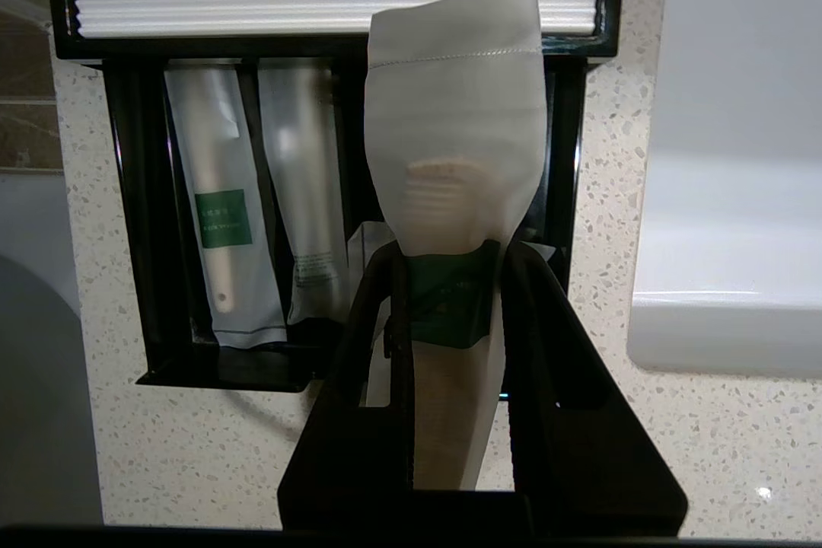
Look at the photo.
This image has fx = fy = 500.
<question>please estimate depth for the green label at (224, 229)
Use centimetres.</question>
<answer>25.1 centimetres</answer>
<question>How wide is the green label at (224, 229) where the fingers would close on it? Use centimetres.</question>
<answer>2.4 centimetres</answer>
